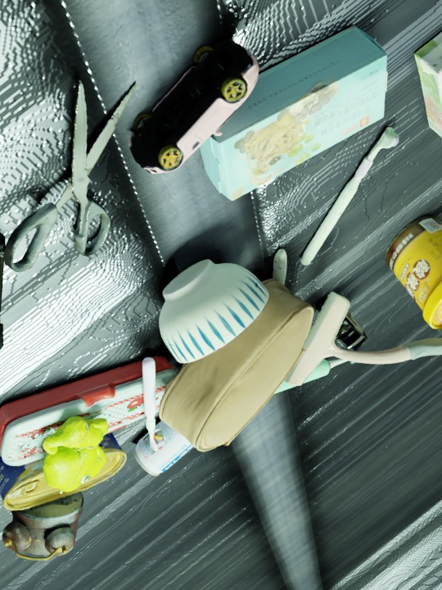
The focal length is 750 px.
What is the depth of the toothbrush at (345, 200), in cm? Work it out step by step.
Edges: (395, 130), (299, 262)
Actual size across the line of sight ≈ 18.3 cm
Size in the image = √((395 − 299)² + (262 − 130)²) = 163 px
Depth = focal length × actual size ÷ size in the image = 750 × 18.3 ÷ 163 = 84.2 cm
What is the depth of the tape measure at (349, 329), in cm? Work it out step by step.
Edges: (343, 319), (362, 344)
Actual size across the line of sight ≈ 4.3 cm
Size in the image = √((362 − 343)² + (344 − 319)²) = 31 px
Depth = focal length × actual size ÷ size in the image = 750 × 4.3 ÷ 31 = 104.0 cm
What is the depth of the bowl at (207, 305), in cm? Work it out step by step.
Edges: (162, 339), (254, 274)
Actual size across the line of sight ≈ 11.4 cm
Size in the image = √((254 − 162)² + (339 − 274)²) = 113 px
Depth = focal length × actual size ÷ size in the image = 750 × 11.4 ÷ 113 = 75.7 cm
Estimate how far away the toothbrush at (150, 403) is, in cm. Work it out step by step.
Edges: (149, 357), (154, 450)
Actual size across the line of sight ≈ 10.4 cm
Size in the image = √((154 − 149)² + (450 − 357)²) = 93 px
Depth = focal length × actual size ÷ size in the image = 750 × 10.4 ÷ 93 = 83.9 cm
